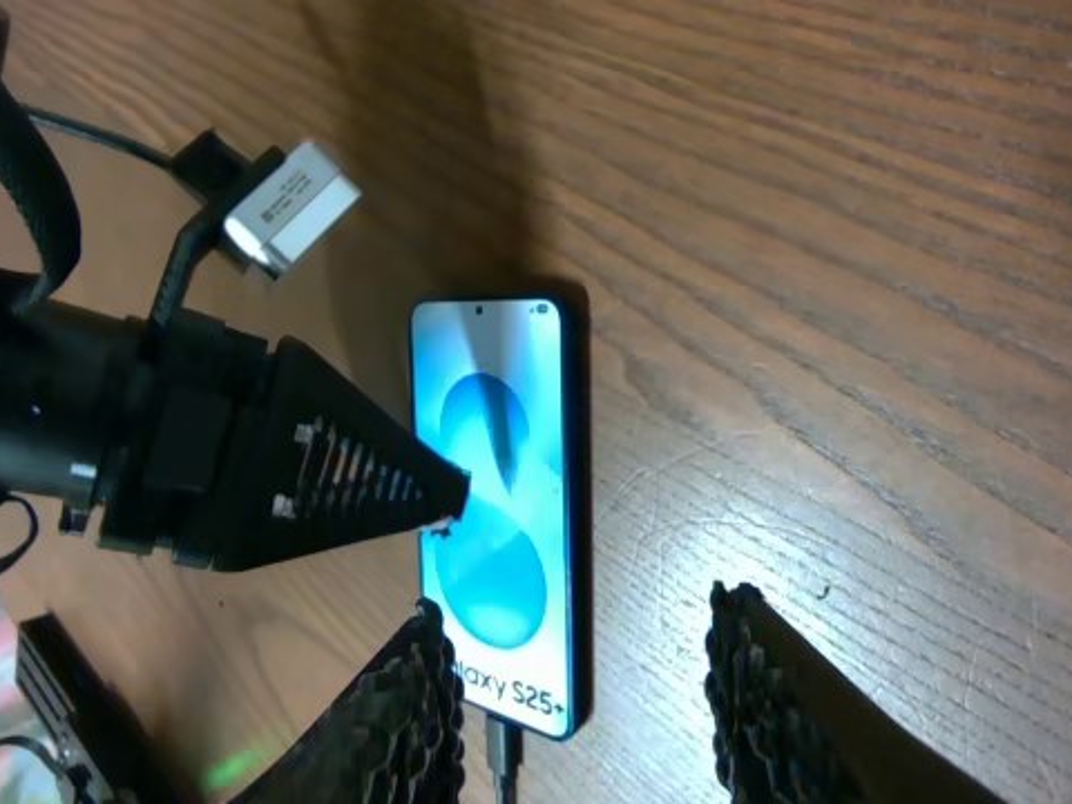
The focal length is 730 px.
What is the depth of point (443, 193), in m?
0.271
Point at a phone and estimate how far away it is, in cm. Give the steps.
Pixel: (499, 365)
Endpoints: (495, 299), (514, 719)
Span in the image = √((514 − 495)² + (719 − 299)²) = 420 px
Actual span ≈ 15.5 cm
Distance from the camera = focal length × actual span / span in the image = 730 × 15.5 / 420 = 26.9 cm
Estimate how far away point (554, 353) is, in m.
0.238
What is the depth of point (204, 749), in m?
0.436
